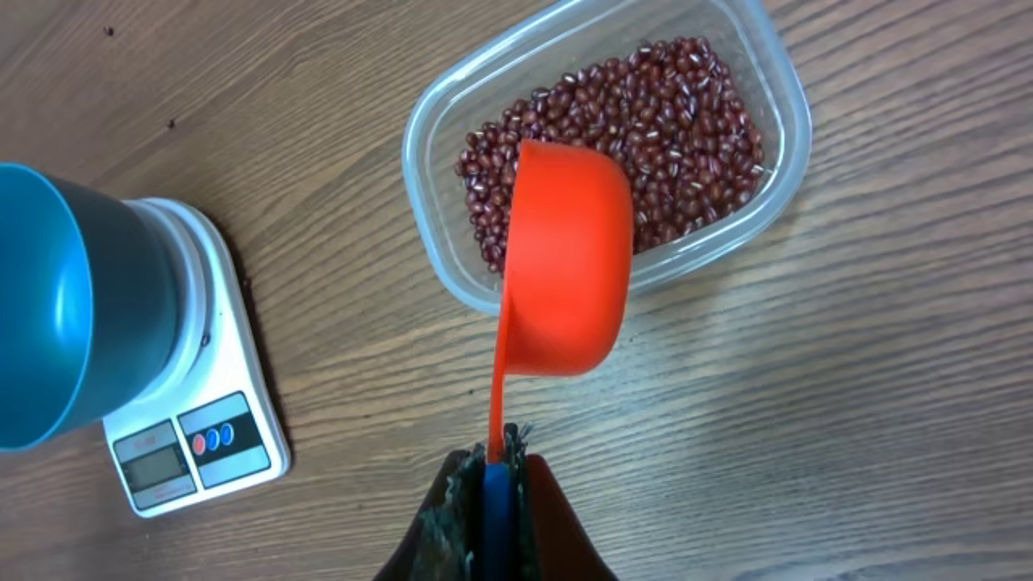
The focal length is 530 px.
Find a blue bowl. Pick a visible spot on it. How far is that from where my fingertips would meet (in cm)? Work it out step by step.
Where the fingertips would meet: pixel (511, 480), depth ~ 9.5 cm
Blue bowl: pixel (102, 300), depth ~ 27.6 cm
Ahead = object depth - fingertip depth = 27.6 - 9.5 = 18.1 cm
Right of the fingertips ~ -21.7 cm
Down from the fingertips ~ -2.8 cm
Distance = sqrt(ahead**2 + right**2 + down**2) = sqrt(18.1**2 + (-21.7)**2 + (-2.8)**2) = 28.4 cm
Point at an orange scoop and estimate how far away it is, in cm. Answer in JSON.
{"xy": [568, 249], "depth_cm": 11.5}
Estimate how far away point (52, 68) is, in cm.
45.9
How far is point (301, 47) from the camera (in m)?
0.357
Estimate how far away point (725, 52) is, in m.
0.223
